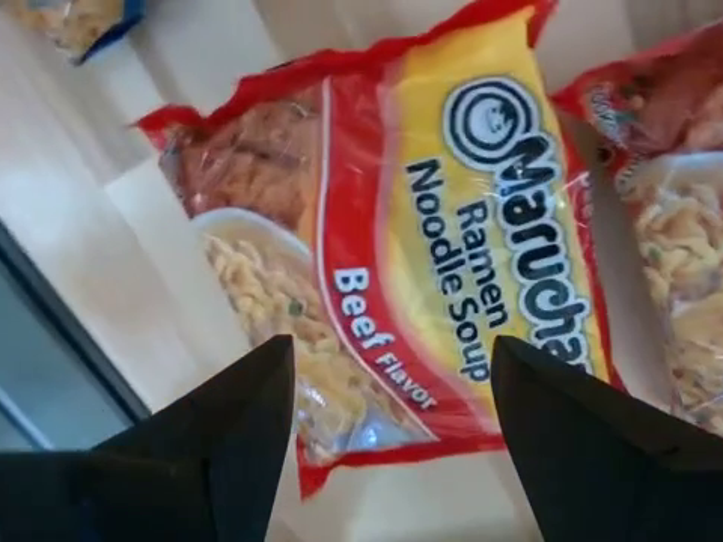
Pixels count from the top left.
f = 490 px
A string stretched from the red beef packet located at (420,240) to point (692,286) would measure 6.7 cm.
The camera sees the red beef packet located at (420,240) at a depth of 12.3 cm.
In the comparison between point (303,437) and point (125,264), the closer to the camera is point (303,437).
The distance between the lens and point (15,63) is 16.4 cm.
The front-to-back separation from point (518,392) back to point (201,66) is 6.1 cm.
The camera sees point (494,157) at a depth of 11.5 cm.
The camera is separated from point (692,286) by 11.9 cm.
